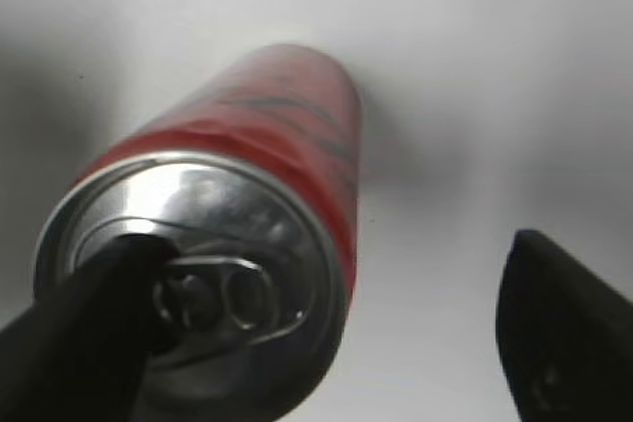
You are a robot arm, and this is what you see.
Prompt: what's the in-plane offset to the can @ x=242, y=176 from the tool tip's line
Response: left: 1.5 centimetres, up: 2.0 centimetres

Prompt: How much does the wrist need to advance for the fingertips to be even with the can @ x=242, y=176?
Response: approx. 0.7 centimetres

